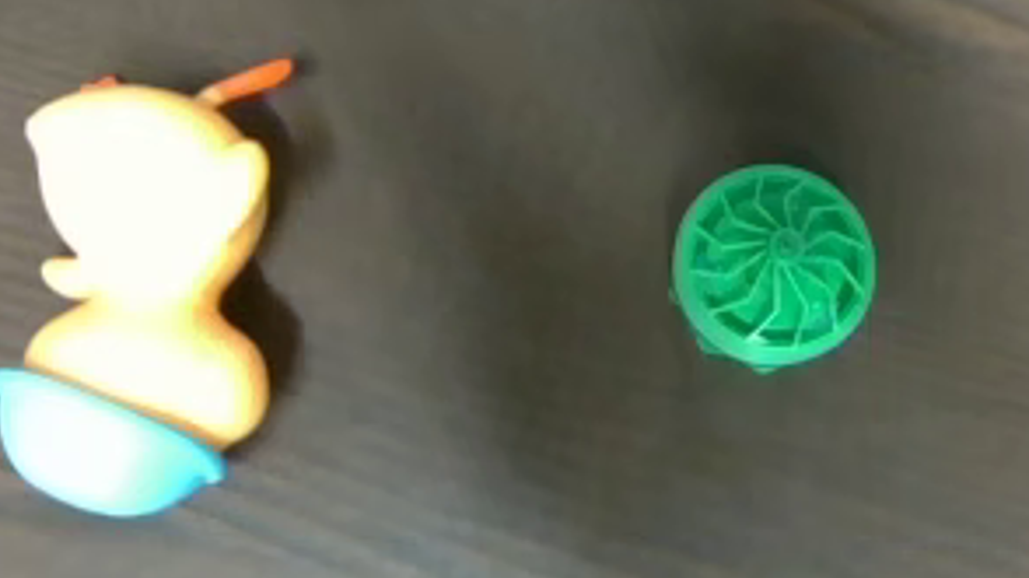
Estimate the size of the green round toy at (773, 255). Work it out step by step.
Actual size ≈ 5.2 cm
Edge pixels: (773, 166), (773, 369)
Size in the image = 369 − 166 = 203 px
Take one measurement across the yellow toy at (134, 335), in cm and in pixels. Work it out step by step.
Actual size ≈ 10.0 cm
Edge pixels: (122, 514), (153, 88)
Size in the image = √((153 − 122)² + (514 − 88)²) = 427 px
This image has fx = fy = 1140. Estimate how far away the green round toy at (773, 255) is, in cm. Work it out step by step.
Depth = focal length × actual size / size in the image = 1140 × 5.2 / 203 = 29.2 cm
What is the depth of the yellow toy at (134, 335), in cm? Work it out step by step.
Depth = focal length × actual size / size in the image = 1140 × 10.0 / 427 = 26.7 cm
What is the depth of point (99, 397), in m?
0.245
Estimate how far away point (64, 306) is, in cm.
29.6
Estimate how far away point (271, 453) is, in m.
0.291
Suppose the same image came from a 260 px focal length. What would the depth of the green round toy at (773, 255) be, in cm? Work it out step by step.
Depth = focal length × actual size / size in the image = 260 × 5.2 / 203 = 6.7 cm
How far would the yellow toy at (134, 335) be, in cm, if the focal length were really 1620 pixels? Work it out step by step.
Depth = focal length × actual size / size in the image = 1620 × 10.0 / 427 = 37.9 cm
